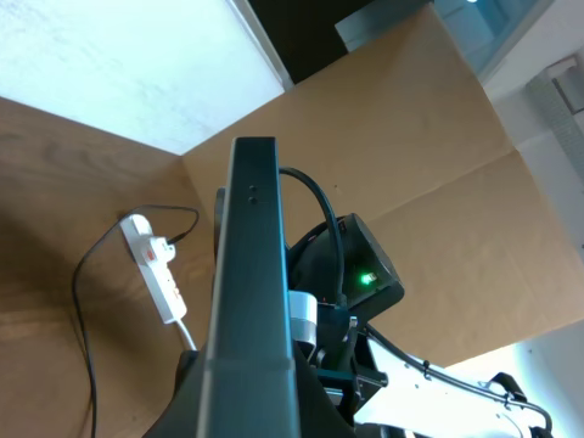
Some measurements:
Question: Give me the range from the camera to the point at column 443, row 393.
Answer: Its depth is about 34.7 cm.

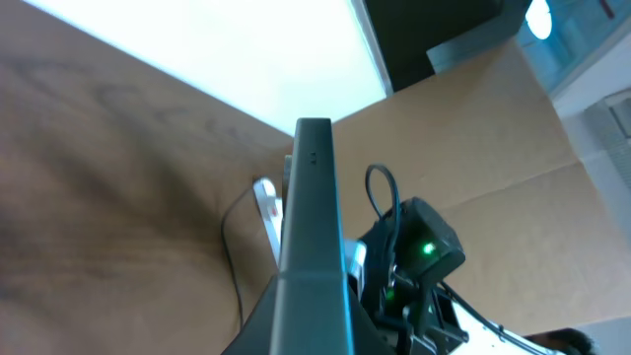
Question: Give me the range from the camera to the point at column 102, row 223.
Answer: Its depth is about 37.4 cm.

